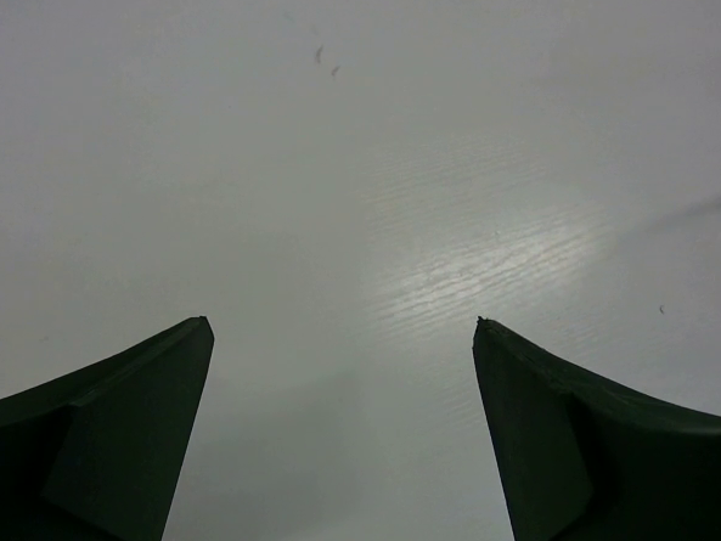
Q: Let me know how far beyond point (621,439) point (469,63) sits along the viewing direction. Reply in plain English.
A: Estimated 10.9 inches.
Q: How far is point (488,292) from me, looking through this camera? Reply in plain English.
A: Close to 12.4 inches.
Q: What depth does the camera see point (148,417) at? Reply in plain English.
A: Point (148,417) sits about 4.2 inches away.
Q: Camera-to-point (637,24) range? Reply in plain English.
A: Estimated at 14.1 inches.
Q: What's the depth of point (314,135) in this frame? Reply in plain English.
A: The camera is 12.8 inches from point (314,135).
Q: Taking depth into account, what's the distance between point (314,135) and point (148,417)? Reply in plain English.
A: Looks like 9.9 inches.
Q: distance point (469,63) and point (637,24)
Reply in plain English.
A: 5.4 inches
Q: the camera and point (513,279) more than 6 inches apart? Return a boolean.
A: true
